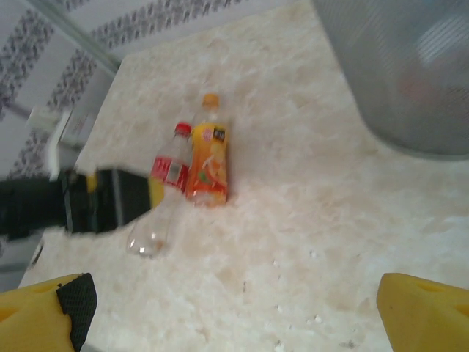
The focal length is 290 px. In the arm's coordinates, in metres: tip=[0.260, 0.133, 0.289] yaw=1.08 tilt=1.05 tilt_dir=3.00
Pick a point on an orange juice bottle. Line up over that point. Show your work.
Orange juice bottle: pixel (207, 182)
Where the gripper would land: (366, 321)
Offset right in the picture ≈ -0.170 m
Offset up in the picture ≈ 0.184 m
Picture right, in the arm's axes = (cos(yaw), sin(yaw)) = (cos(1.08), sin(1.08)) = (0.471, 0.882)
Picture up, in the arm's axes = (-sin(yaw), cos(yaw)) = (-0.882, 0.471)
Move = offset right · picture right + offset up · picture up = -0.170 · (0.471, 0.882) + 0.184 · (-0.882, 0.471) = (-0.242, -0.063) m
Goal = tip + move = (0.260, 0.133) + (-0.242, -0.063) = (0.018, 0.070) m
Distance to move = √((-0.242)² + (-0.063)²) = 0.250 m
Lined up before moving (within 0.02 m)? 0.250 ≥ 0.02, so no
